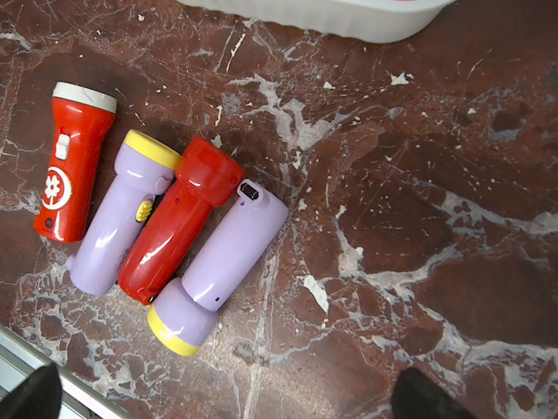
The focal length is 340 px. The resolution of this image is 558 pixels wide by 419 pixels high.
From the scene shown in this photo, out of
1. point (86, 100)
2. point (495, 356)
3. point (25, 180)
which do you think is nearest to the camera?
point (86, 100)

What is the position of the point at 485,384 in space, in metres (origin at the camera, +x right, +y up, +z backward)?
(0.133, -0.107, -0.256)

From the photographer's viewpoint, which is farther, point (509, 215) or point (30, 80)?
point (30, 80)

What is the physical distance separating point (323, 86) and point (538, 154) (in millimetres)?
148

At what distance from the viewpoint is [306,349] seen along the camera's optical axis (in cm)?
26.2

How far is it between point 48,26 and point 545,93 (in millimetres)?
404

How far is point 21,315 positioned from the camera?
274 mm

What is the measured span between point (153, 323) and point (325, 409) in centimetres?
13.8

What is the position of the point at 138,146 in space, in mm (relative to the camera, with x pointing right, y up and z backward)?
(-100, 42, -224)

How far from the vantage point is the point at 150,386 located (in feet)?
0.88

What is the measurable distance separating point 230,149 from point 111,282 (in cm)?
13.5

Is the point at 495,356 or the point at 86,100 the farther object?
the point at 495,356

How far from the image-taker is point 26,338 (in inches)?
10.76

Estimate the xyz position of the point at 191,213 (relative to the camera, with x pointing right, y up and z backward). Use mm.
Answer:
(-64, -2, -234)

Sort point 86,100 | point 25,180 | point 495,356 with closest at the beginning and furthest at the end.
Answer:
point 86,100, point 495,356, point 25,180

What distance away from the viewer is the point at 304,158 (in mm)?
264

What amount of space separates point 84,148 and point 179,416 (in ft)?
0.69

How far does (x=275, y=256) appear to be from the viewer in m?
0.26

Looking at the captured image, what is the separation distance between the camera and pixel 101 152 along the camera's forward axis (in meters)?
0.27

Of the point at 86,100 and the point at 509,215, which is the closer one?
the point at 86,100

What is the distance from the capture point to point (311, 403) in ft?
0.85

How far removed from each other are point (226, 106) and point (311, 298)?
6.10 inches

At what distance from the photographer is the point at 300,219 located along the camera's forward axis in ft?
0.86
